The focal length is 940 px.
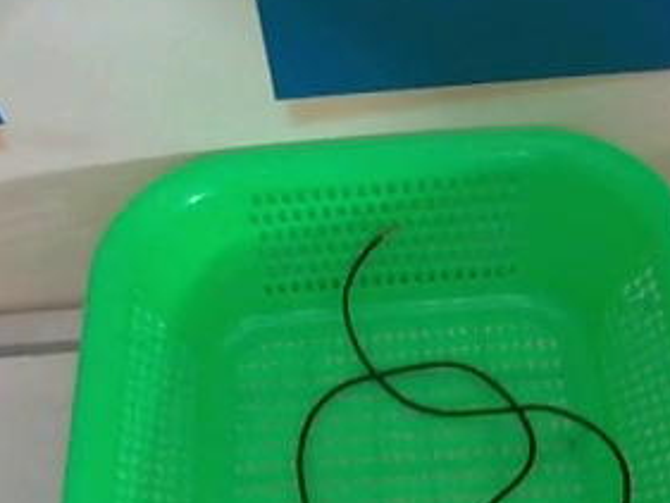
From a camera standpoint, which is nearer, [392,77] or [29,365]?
[392,77]

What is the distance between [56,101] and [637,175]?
0.26m

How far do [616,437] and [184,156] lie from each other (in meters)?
0.24

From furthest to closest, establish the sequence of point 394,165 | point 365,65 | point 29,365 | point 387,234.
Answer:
point 29,365 > point 387,234 > point 394,165 > point 365,65

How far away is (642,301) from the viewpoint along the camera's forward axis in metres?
0.42

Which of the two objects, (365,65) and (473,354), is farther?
(473,354)

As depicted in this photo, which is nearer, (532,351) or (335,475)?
(335,475)

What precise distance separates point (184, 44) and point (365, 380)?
0.607ft

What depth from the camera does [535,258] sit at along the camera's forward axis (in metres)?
0.48

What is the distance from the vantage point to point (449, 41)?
1.333 feet

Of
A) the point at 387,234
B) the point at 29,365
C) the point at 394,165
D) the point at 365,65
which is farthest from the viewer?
the point at 29,365

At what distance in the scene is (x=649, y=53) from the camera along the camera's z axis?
0.41 meters

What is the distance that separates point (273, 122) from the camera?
44.2 cm

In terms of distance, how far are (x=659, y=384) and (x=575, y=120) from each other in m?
0.13

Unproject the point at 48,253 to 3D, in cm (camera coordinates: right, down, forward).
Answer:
(-15.4, 0.2, 51.6)

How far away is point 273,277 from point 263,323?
28mm

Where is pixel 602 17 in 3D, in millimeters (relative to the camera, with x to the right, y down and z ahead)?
(112, -97, 397)

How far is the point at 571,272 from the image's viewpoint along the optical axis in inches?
18.54

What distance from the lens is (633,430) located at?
0.42 meters

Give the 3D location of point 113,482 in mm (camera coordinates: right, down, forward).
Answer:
(-87, 91, 364)

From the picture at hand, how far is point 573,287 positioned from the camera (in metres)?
0.47

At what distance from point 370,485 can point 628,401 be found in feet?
0.42

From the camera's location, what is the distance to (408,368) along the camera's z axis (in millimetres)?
476
